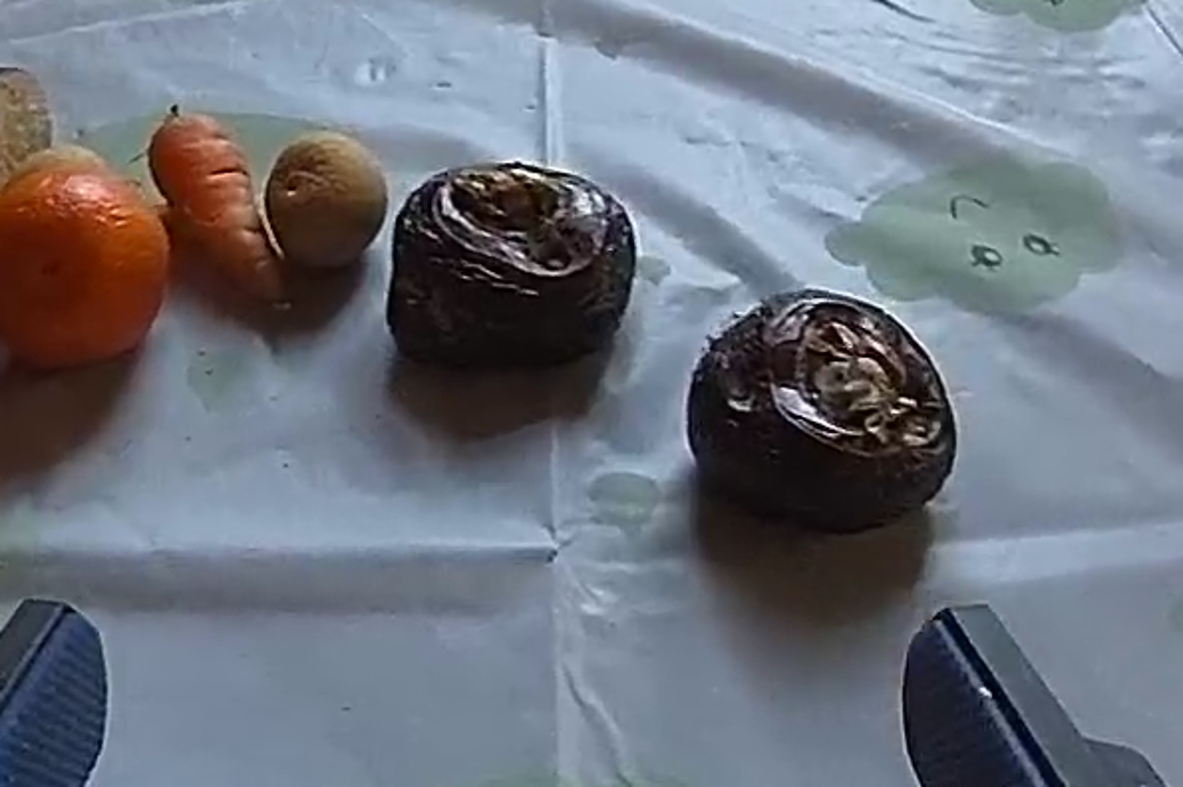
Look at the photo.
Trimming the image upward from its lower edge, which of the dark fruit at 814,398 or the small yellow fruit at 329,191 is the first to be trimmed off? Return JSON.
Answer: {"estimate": "the dark fruit"}
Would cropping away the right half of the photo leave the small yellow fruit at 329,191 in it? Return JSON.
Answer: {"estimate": "yes"}
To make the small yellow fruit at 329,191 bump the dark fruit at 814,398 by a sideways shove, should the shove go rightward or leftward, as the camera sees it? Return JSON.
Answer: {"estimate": "rightward"}
